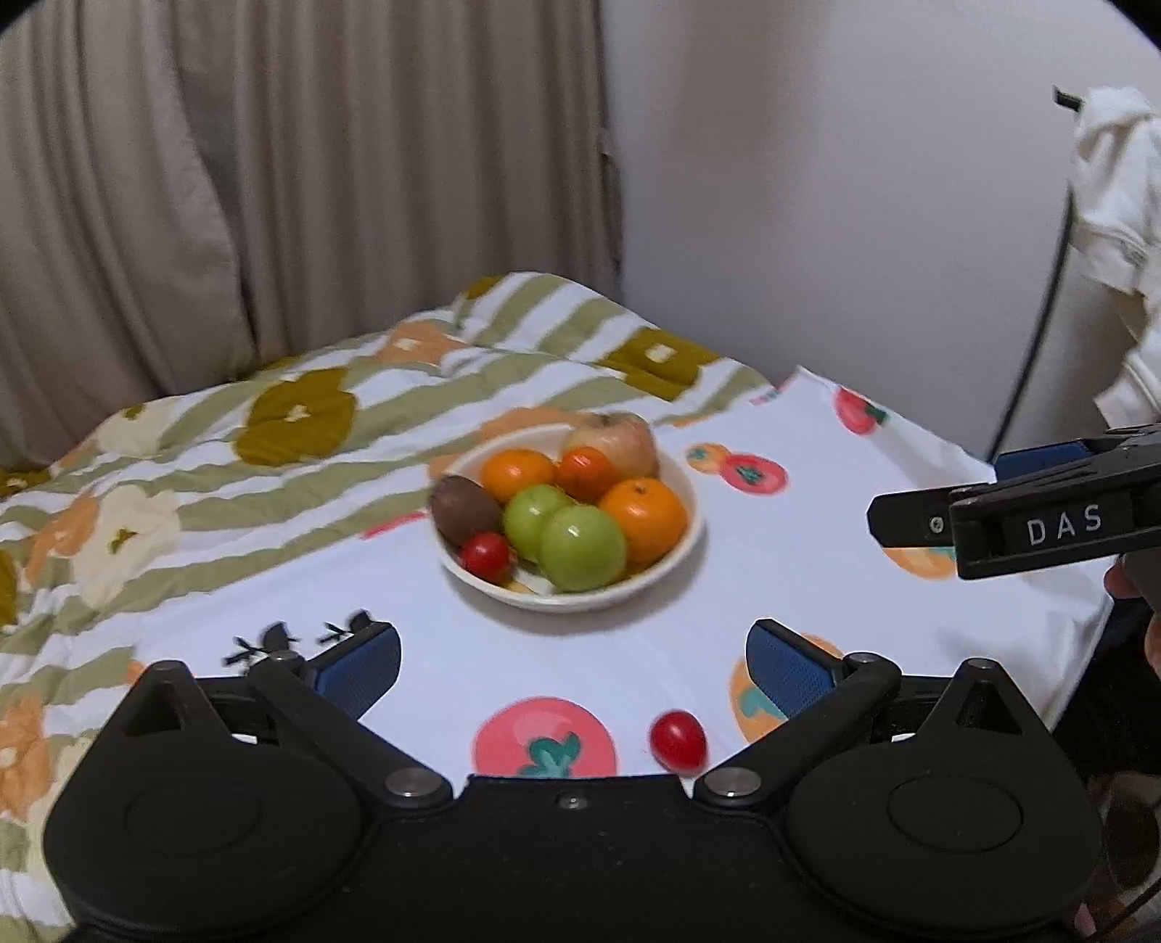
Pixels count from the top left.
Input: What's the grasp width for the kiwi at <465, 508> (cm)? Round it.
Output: 4 centimetres
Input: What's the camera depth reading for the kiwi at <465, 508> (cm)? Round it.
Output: 36 centimetres
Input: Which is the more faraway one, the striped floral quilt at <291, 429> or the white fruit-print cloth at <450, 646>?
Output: The striped floral quilt
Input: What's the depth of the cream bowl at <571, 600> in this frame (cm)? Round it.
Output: 31 centimetres
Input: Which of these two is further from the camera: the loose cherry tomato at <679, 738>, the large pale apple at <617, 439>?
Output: The large pale apple
